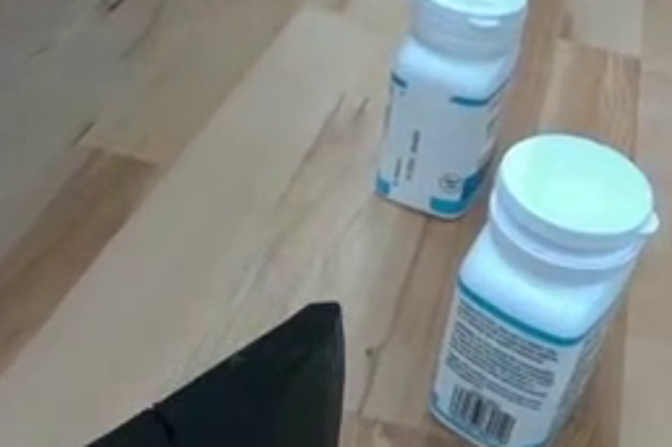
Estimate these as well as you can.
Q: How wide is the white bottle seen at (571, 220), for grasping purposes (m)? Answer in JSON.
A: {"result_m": 0.039}
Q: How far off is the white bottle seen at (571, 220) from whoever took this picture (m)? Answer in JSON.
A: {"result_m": 0.198}
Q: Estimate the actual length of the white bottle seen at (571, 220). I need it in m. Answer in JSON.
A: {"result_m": 0.091}
